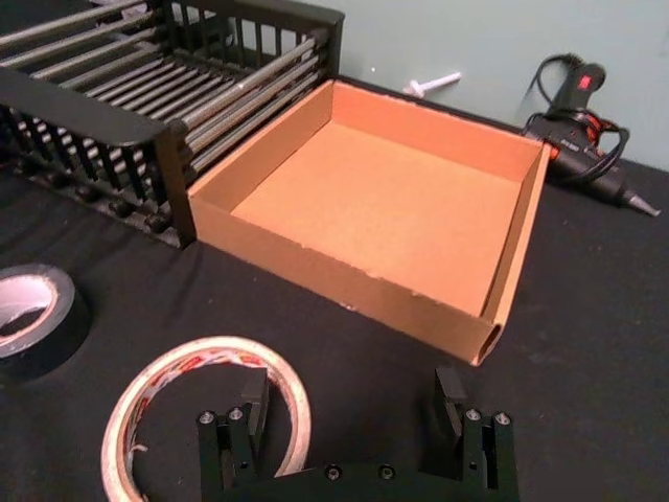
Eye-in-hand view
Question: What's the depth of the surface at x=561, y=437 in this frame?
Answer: Roughly 20.4 cm from the viewpoint.

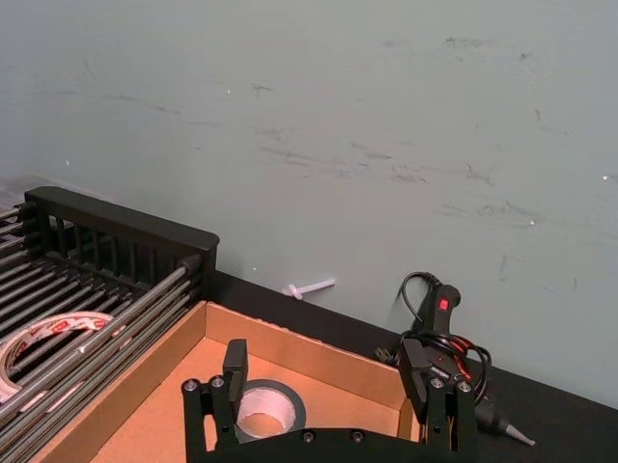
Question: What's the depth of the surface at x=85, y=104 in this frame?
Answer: Roughly 46.9 cm from the viewpoint.

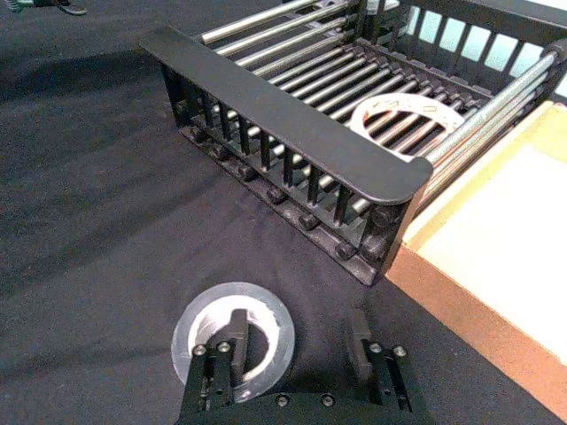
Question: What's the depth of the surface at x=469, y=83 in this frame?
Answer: Roughly 32.6 cm from the viewpoint.

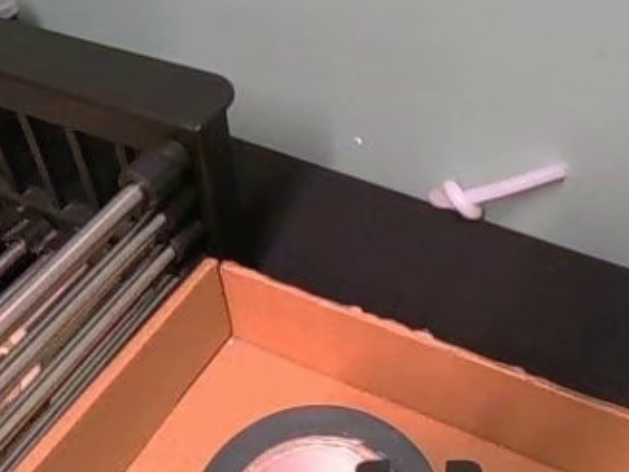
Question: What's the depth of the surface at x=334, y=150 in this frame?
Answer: Roughly 37.9 cm from the viewpoint.

